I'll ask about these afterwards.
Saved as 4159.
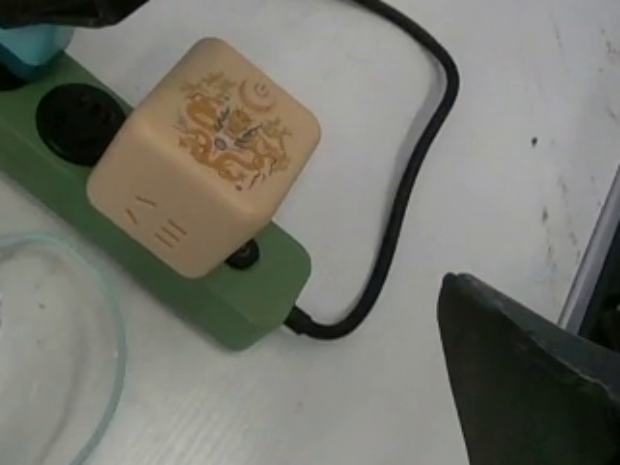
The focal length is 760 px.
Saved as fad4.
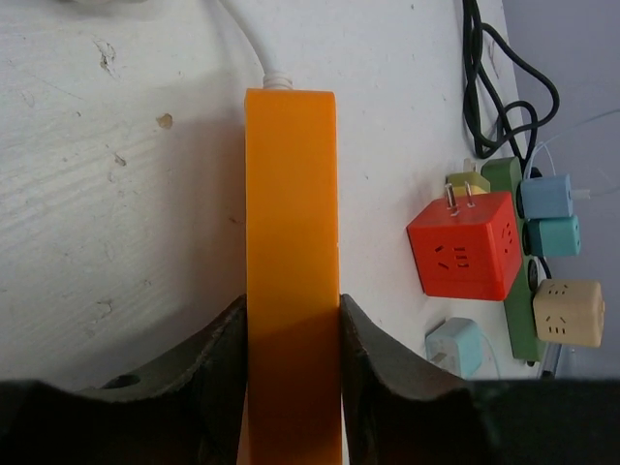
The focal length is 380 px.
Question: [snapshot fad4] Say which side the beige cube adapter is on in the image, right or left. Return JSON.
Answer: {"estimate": "right"}

